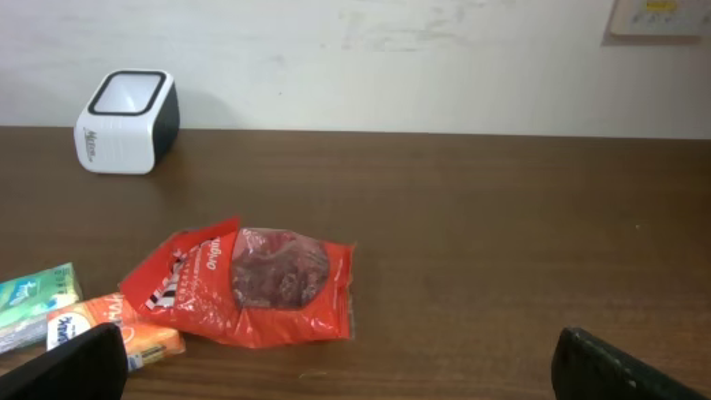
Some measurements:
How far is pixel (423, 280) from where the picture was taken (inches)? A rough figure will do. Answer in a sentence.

From the viewpoint of this photo, pixel (423, 280) is 14 inches away.

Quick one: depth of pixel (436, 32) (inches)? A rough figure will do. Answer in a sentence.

Seen from the camera, pixel (436, 32) lies at a depth of 22 inches.

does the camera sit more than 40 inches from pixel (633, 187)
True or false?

False

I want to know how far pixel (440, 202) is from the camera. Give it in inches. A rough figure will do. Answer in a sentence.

The camera depth at pixel (440, 202) is 19 inches.

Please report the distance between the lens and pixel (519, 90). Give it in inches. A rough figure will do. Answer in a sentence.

Pixel (519, 90) appears at a camera distance of 24 inches.

